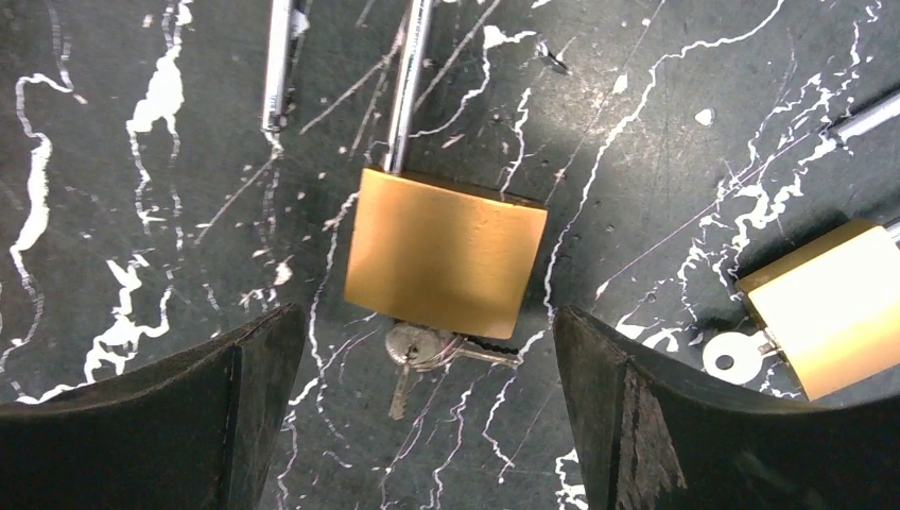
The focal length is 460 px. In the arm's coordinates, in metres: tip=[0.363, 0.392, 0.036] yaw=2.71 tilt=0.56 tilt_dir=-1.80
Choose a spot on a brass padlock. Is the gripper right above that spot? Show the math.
Brass padlock: at (823, 294)
Where the gripper would land: (426, 314)
Error right in the image ≈ 0.118 m
Error up in the image ≈ 0.011 m
Image right, in the arm's axes = (cos(yaw), sin(yaw)) = (cos(2.71), sin(2.71)) = (-0.908, 0.418)
Image up, in the arm's axes = (-sin(yaw), cos(yaw)) = (-0.418, -0.908)
Move = error right * image right + error up * image up = 0.118 * (-0.908, 0.418) + 0.011 * (-0.418, -0.908) = (-0.112, 0.039) m
Target = tip + move = (0.363, 0.392) + (-0.112, 0.039) = (0.251, 0.431) m
Distance to move = sqrt((-0.112)^2 + 0.039^2) = 0.119 m
Lined up (within 0.02 m)? 0.119 >= 0.02, so no
